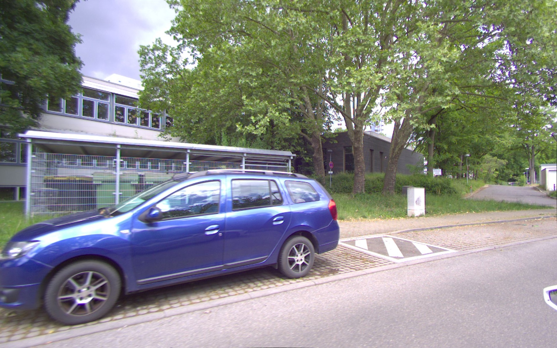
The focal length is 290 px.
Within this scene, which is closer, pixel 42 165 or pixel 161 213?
pixel 161 213

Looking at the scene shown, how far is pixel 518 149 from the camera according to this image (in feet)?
178

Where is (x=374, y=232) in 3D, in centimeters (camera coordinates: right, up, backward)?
(248, -143, -757)

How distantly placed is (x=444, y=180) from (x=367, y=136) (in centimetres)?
1206

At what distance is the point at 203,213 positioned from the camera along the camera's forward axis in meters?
3.51

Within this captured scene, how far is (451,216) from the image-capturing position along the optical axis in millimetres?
10520

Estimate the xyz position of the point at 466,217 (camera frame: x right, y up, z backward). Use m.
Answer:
(6.66, -1.44, -10.22)

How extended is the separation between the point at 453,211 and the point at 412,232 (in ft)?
19.4

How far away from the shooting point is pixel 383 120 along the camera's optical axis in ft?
29.6

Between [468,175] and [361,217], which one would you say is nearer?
[361,217]

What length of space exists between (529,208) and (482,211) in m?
3.58

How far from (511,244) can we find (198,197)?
23.4 ft

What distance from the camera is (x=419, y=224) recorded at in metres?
8.59

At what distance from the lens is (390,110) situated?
9.19 meters

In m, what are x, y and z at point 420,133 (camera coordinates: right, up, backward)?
(16.72, 4.86, -34.06)

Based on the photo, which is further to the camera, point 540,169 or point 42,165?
point 540,169

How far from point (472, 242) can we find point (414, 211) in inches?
172

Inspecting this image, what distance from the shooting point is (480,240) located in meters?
6.76

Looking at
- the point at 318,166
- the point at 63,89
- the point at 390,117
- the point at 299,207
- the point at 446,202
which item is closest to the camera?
the point at 299,207

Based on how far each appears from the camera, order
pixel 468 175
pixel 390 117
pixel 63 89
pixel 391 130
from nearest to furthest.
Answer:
1. pixel 390 117
2. pixel 63 89
3. pixel 391 130
4. pixel 468 175

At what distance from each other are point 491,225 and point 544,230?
49.2 inches

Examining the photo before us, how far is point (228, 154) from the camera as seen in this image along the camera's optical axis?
1227 cm

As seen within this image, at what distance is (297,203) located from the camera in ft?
14.3
